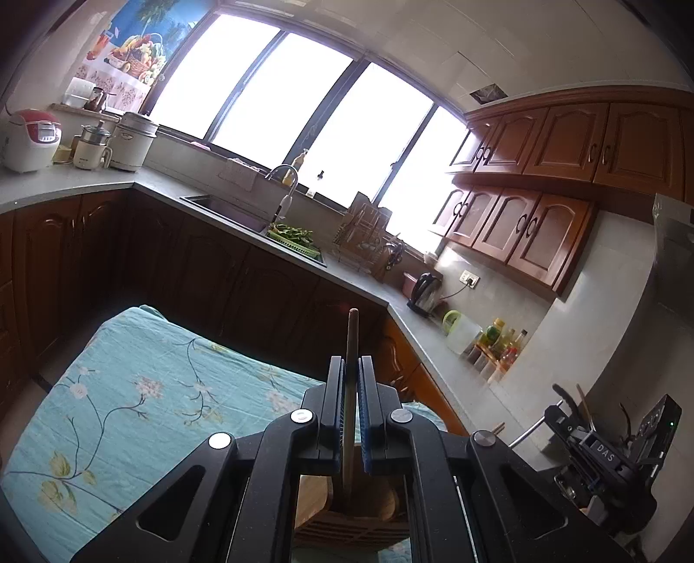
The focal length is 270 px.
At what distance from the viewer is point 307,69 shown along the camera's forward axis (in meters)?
1.35

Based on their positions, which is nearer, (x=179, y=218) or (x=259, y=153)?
(x=179, y=218)

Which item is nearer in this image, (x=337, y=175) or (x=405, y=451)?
(x=405, y=451)

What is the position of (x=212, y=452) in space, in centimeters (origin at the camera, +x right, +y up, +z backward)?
(-3.9, -4.6, -6.2)

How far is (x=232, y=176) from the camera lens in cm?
142.4

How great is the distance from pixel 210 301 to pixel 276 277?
1.040ft

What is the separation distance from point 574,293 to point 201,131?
225.4cm

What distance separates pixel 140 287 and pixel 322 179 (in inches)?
47.12

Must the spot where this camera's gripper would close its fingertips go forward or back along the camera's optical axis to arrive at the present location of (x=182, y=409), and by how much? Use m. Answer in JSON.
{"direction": "forward", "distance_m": 0.154}

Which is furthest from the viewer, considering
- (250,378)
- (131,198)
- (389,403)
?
(131,198)

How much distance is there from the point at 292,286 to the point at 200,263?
40.4 centimetres

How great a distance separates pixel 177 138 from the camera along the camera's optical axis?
130.2 cm

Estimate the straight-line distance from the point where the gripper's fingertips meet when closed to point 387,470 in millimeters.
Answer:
65

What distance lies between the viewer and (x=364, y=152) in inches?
61.16

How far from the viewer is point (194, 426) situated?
10.75 inches

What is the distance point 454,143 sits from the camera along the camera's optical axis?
62.81 inches

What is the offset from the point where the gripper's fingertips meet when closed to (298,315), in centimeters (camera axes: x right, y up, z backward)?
(-20.4, -5.3, -98.8)

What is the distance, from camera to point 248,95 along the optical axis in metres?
1.37

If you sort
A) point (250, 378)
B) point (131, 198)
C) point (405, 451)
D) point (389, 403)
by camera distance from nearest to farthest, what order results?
point (405, 451) → point (389, 403) → point (250, 378) → point (131, 198)

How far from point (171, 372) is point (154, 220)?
3.075 feet

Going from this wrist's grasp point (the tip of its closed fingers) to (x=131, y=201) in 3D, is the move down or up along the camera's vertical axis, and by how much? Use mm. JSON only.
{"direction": "up", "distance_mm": 448}

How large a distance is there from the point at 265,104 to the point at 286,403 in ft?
5.87

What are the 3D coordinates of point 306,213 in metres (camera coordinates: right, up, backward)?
(-0.233, 0.460, -1.510)

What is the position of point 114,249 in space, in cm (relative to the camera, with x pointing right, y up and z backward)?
(-109.8, 20.9, -92.3)

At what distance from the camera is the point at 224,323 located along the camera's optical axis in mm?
1093

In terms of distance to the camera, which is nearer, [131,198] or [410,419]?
[410,419]

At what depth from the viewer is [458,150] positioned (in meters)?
1.60
